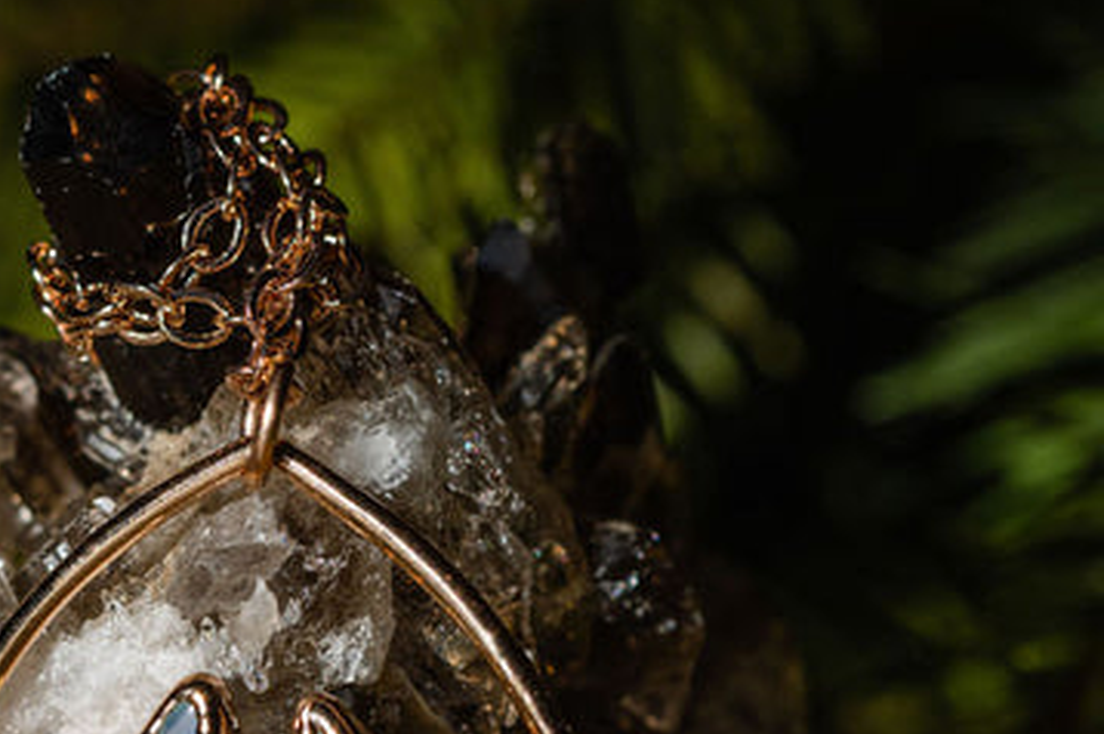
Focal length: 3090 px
Next, the distance between pixel (x=97, y=655) and the copper chain @ (x=223, y=248). Reply in plain English.
Answer: Around 1 inch, point to point.
does pixel (x=1056, y=183) sit closer to the lens than pixel (x=97, y=655) does
Answer yes or no.
Answer: no
Verify: pixel (x=180, y=272) has smaller depth from the camera than pixel (x=710, y=75). Answer yes or no.
Answer: yes
How far is pixel (x=180, y=272) from pixel (x=710, y=75)? Reply in plain English.
Answer: Approximately 3 inches.
Let me know the depth of the copper chain. Reply in plain English.
Answer: 7 inches, roughly.
